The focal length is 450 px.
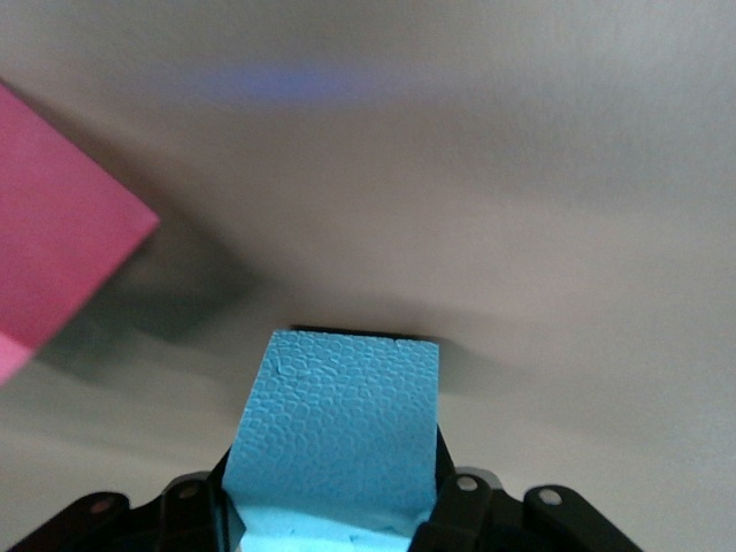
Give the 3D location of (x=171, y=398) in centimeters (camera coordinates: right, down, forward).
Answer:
(-9.1, 5.5, 20.2)

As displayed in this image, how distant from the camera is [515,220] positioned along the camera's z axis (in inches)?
4.99

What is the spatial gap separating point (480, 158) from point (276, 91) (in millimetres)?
55

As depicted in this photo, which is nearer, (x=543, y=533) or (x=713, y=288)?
(x=543, y=533)

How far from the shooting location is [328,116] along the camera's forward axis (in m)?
0.115

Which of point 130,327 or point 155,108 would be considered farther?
point 130,327

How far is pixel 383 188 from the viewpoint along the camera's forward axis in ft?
0.412

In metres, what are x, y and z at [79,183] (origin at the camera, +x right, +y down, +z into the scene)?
(-0.082, -0.027, 0.124)

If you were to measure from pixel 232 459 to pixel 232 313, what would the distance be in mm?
59

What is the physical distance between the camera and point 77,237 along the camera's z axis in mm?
116

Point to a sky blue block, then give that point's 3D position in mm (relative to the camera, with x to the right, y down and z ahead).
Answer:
(336, 419), at (-10, 41, 130)

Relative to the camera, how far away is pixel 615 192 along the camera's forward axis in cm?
11.8

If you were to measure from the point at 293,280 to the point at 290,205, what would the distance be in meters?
0.028

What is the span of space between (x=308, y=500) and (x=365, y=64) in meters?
0.110

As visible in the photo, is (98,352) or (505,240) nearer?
(505,240)

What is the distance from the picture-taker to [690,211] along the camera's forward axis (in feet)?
0.389

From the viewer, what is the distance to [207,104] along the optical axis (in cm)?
11.7

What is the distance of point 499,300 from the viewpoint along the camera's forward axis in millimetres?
145
